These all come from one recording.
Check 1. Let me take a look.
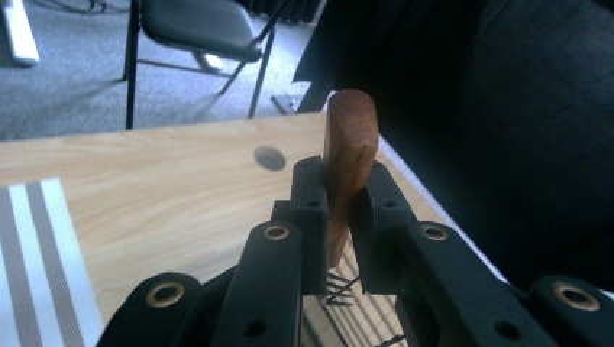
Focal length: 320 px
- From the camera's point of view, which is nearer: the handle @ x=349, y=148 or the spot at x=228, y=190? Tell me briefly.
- The handle @ x=349, y=148 is in front.
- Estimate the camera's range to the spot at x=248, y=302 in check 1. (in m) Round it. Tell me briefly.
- It's about 0.05 m away.
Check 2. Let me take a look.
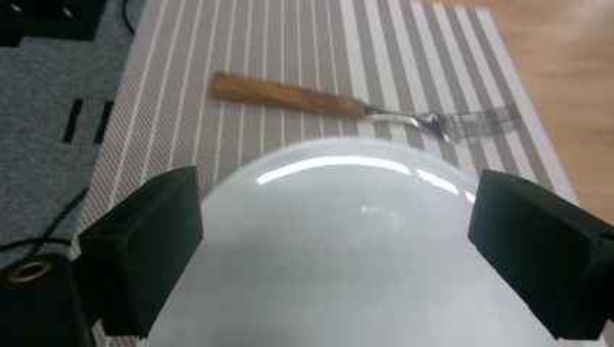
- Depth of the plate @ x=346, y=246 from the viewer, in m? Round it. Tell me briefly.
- Estimated at 0.17 m.
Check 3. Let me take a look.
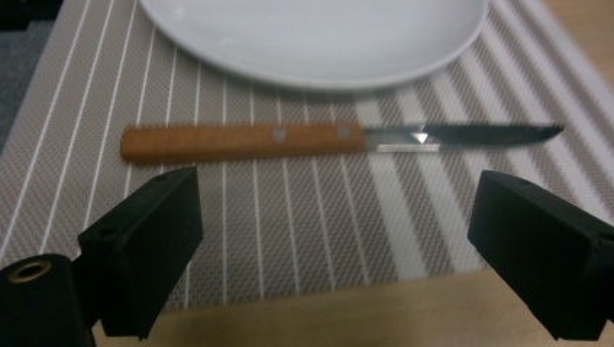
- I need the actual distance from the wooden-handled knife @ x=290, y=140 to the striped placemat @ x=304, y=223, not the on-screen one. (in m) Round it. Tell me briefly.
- ~0.03 m
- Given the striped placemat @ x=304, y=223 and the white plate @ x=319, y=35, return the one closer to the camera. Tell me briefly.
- Closer: the striped placemat
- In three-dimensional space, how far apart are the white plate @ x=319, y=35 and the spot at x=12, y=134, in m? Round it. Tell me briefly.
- Roughly 0.15 m in a straight line.
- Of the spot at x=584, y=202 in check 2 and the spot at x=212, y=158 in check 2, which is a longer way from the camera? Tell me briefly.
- The spot at x=584, y=202 in check 2 is farther.
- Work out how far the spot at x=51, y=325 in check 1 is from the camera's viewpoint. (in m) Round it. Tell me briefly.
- Somewhere near 0.24 m.
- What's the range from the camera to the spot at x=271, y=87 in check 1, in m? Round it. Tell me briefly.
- I'd estimate 1.73 m.
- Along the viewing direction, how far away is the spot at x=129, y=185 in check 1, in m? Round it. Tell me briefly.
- The spot at x=129, y=185 in check 1 sits about 0.34 m away.
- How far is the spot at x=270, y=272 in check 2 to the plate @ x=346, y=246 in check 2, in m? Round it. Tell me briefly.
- ~0.04 m
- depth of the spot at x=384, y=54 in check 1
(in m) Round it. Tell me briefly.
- I'd say 1.46 m.
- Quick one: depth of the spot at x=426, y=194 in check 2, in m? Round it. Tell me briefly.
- It's 0.18 m away.
